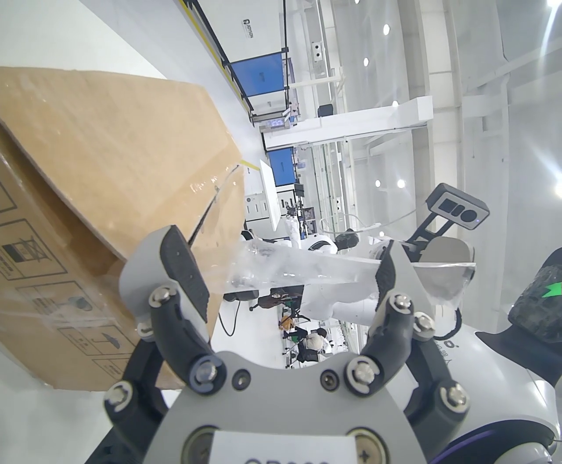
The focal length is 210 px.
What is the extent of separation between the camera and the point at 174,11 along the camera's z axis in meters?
1.89

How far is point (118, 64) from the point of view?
1.130 ft

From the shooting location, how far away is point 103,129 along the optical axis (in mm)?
118

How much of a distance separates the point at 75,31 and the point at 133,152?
1.080 ft

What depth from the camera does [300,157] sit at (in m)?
6.90

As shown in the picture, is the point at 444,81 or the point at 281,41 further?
the point at 444,81

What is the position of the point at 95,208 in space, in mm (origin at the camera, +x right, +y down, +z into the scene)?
(-98, -12, 103)

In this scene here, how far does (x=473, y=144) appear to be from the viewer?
16.988 ft

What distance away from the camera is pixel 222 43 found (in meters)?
2.97

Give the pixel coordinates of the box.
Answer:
(88, 145)

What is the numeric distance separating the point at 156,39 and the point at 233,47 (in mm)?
2051

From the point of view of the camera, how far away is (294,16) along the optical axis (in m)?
4.82

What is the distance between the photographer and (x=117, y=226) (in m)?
0.11

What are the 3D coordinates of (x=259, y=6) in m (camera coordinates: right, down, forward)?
(-0.346, -2.802, 2.422)

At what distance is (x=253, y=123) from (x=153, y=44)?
4531 mm

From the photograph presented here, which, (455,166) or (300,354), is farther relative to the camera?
(455,166)

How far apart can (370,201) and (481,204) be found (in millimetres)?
7058

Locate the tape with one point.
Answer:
(308,267)

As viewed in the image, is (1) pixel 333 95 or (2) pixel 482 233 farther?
(1) pixel 333 95
